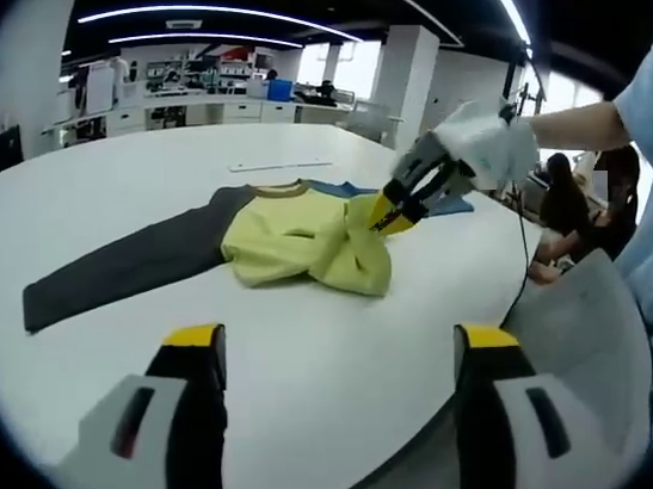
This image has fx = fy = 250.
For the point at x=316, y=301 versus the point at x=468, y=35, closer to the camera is the point at x=316, y=301.
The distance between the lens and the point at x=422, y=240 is 417 millimeters.
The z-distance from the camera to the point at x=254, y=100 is 2133 millimeters.
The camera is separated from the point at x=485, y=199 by 706 millimeters.
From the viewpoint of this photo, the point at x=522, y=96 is 1185 millimeters away.
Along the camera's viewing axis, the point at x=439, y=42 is 3433 millimeters out.
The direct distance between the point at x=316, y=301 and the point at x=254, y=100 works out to 2477 millimeters.
